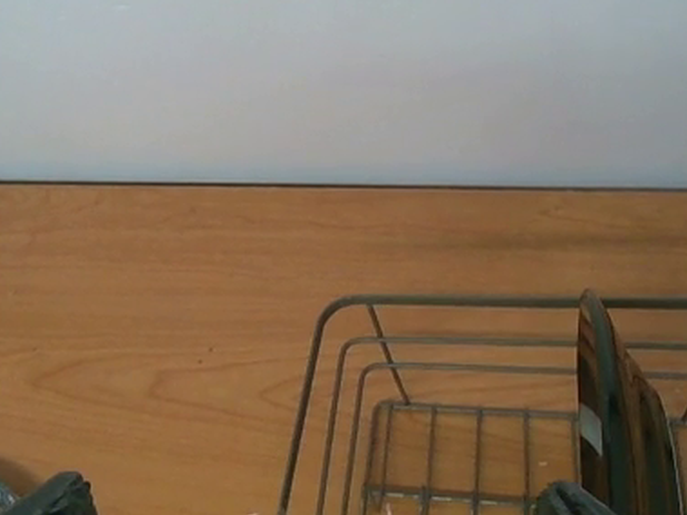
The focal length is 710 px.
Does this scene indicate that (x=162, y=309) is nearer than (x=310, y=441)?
No

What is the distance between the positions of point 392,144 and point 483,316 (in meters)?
0.158

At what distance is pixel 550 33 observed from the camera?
46.8 cm

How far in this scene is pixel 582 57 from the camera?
0.480 metres

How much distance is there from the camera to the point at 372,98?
543mm

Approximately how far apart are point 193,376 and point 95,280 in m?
0.145

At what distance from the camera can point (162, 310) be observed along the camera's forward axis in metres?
0.585

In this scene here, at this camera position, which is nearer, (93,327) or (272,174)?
(93,327)

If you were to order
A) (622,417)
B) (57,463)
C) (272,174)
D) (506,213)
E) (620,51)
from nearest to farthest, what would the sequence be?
(622,417) < (620,51) < (57,463) < (506,213) < (272,174)

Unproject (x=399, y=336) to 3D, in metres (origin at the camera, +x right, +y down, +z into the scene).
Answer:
(0.041, 0.059, 0.532)

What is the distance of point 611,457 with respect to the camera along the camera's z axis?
0.250 m

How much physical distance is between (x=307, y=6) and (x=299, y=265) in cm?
20.5

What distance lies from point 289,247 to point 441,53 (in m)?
0.202

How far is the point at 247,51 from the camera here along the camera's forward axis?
527mm

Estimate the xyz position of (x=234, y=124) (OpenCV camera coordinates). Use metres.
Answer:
(-0.092, -0.112, 0.594)

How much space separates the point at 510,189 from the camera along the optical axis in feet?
1.936

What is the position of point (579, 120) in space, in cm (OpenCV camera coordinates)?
(17.1, -10.0, 52.5)

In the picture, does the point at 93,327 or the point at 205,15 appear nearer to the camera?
the point at 205,15

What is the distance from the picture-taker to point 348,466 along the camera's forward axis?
477mm

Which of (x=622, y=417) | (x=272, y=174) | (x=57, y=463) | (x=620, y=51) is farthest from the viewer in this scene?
(x=272, y=174)

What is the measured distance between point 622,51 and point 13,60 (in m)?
0.472

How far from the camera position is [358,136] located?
1.904ft

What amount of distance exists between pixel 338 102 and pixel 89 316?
27.6cm
